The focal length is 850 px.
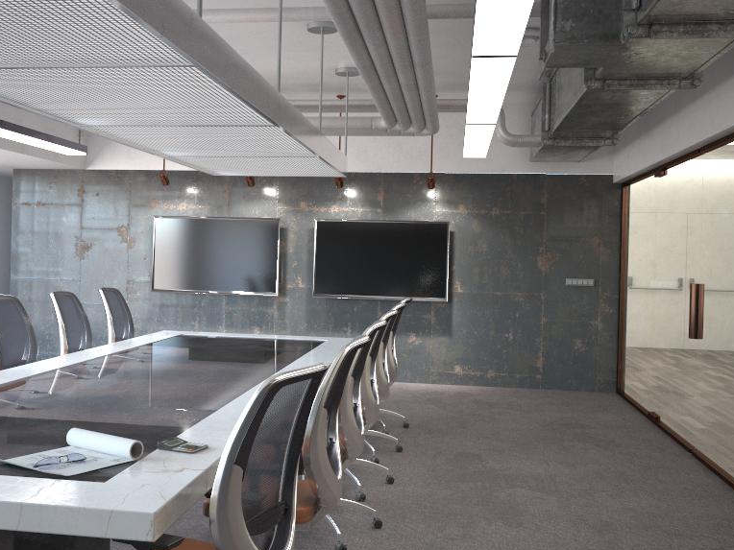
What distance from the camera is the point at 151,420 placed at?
12.4 feet

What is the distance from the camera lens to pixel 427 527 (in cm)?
482

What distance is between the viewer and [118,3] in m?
2.65

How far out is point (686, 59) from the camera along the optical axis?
4.93 metres

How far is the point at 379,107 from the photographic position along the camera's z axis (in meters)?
7.31

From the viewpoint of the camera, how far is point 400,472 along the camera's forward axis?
6022mm

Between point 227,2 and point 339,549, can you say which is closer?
point 339,549

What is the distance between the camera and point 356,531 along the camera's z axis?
470 centimetres

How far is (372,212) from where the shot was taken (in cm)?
1036

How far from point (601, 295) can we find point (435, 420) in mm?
3183

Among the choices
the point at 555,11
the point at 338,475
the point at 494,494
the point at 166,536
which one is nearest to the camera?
the point at 166,536

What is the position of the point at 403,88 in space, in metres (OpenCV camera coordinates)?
(0.28, -1.43, 6.54)

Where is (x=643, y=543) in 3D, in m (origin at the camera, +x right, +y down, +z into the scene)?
(1.48, 1.45, 4.71)

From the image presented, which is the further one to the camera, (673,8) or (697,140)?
(697,140)

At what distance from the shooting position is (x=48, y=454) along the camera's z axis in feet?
10.1

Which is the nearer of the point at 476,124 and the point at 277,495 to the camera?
the point at 277,495

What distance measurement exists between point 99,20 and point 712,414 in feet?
17.6

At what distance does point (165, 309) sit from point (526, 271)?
14.7 ft

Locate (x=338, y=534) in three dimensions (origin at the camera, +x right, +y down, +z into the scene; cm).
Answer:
(-15, 132, 436)

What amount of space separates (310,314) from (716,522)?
19.8 ft

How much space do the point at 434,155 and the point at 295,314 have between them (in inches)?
101

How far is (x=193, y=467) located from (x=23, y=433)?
3.03 feet

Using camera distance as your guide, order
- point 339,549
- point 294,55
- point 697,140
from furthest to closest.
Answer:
point 294,55, point 697,140, point 339,549
